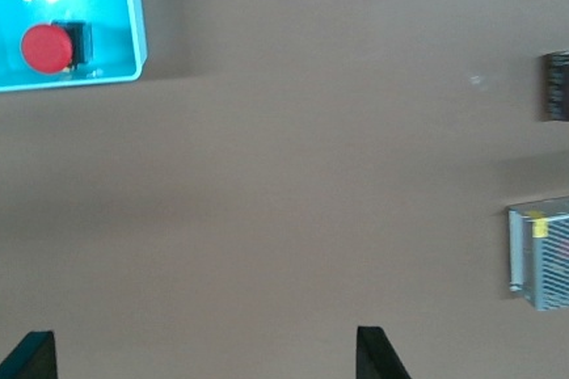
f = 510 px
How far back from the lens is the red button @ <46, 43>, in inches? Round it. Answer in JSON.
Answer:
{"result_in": 15}
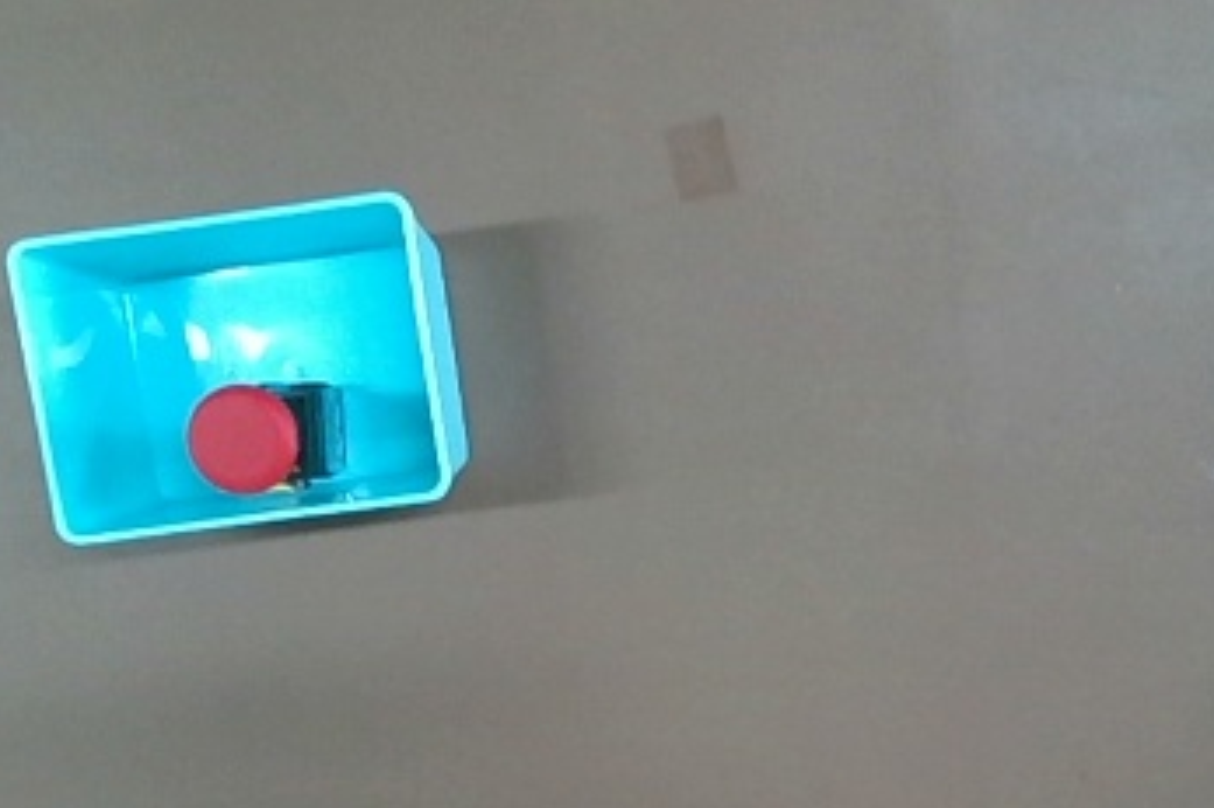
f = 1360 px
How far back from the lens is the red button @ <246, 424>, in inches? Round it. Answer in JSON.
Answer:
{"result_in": 18}
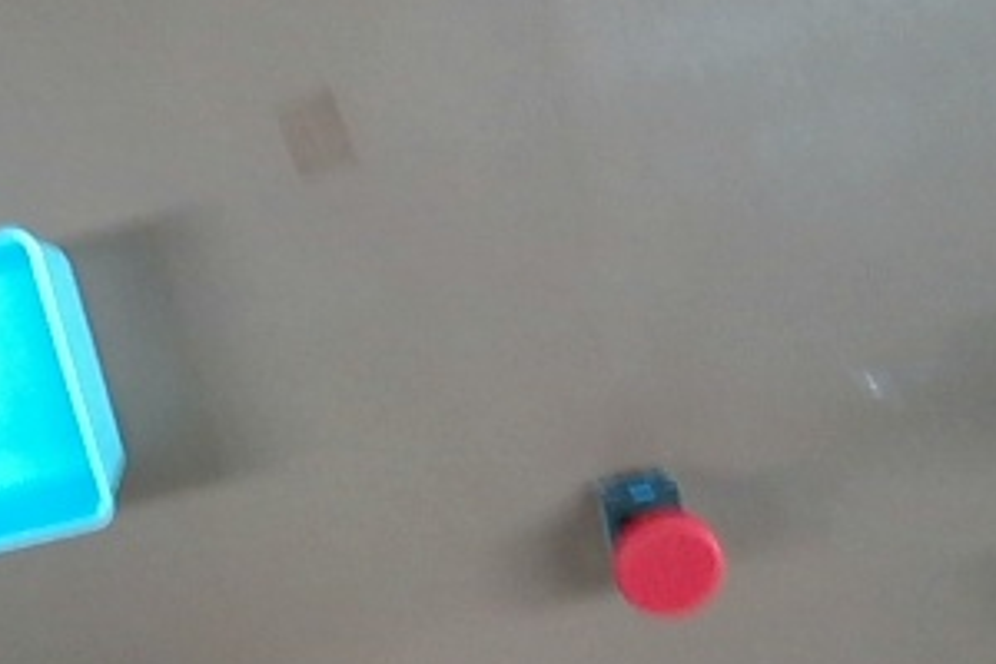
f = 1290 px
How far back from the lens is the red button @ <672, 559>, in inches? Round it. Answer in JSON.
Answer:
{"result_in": 18}
